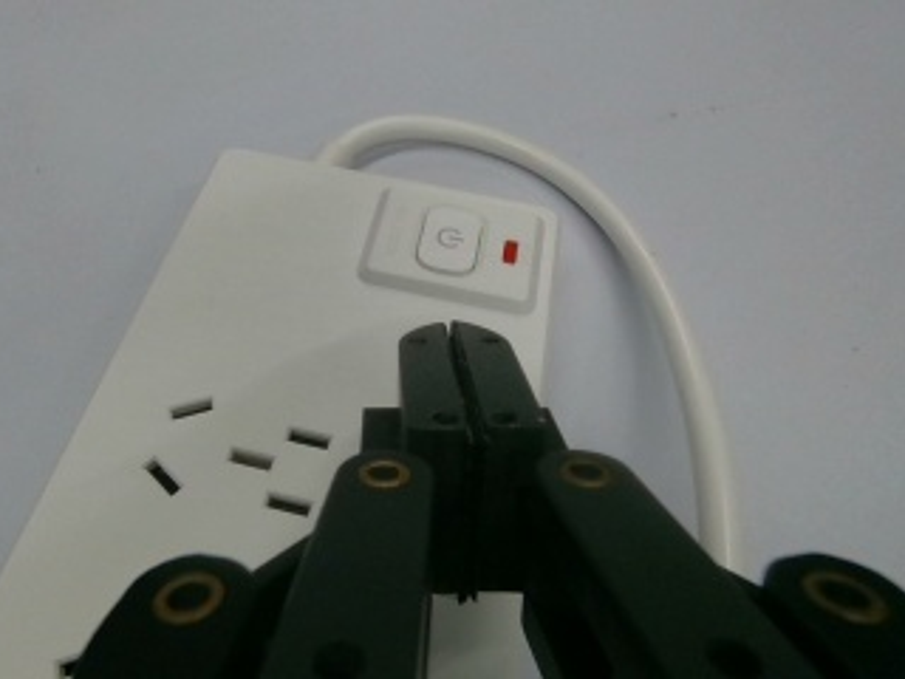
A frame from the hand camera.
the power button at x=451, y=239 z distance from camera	5 in
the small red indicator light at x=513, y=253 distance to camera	5 in
